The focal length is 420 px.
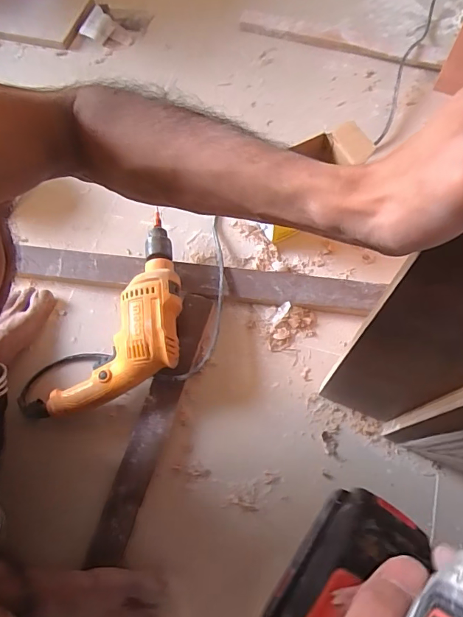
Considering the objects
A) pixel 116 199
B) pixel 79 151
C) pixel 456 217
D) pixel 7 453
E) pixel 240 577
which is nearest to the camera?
pixel 456 217

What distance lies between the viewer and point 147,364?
1.911 feet

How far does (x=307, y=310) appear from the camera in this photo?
662 millimetres

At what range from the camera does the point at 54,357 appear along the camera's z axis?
65.3 centimetres

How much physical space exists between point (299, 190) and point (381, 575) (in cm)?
18.2

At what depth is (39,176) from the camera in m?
0.284

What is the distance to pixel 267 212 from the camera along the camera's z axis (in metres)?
0.250

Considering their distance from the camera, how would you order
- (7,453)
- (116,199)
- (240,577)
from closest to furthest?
1. (240,577)
2. (7,453)
3. (116,199)

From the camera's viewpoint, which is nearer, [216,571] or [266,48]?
[216,571]

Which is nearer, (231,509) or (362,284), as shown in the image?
(231,509)

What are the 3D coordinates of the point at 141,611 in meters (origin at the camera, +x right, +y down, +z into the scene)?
(-0.106, 0.361, 0.500)

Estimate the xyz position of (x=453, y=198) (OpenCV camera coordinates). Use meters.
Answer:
(0.084, -0.041, 0.158)

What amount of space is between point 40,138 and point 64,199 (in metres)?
0.554

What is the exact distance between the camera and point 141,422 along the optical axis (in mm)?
591

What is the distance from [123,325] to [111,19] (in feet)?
2.482

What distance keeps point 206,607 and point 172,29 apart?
1.091 metres

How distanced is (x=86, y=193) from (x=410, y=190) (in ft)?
2.366

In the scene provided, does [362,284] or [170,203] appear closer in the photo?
[170,203]

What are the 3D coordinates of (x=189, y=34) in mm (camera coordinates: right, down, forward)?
(-94, -607, 932)

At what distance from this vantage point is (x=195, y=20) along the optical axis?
0.952 meters

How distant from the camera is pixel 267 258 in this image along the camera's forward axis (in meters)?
0.704

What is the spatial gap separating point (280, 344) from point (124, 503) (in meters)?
0.309

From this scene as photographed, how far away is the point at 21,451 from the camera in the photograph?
0.612 m
